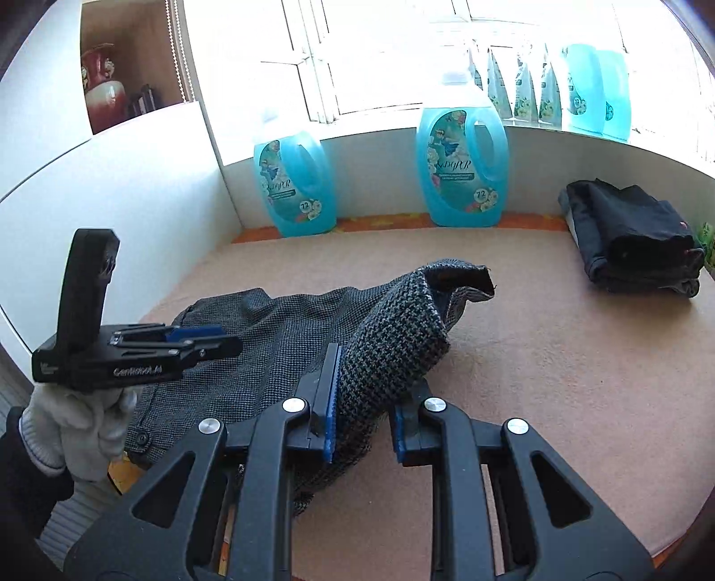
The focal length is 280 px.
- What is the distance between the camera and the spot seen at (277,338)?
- 0.289 m.
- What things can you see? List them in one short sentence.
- I can see a dark woven garment, a folded dark garment, blue bottles, some pouches, a red and white vase and a gloved hand with another gripper.
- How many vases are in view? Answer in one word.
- One
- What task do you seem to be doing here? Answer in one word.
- Folding
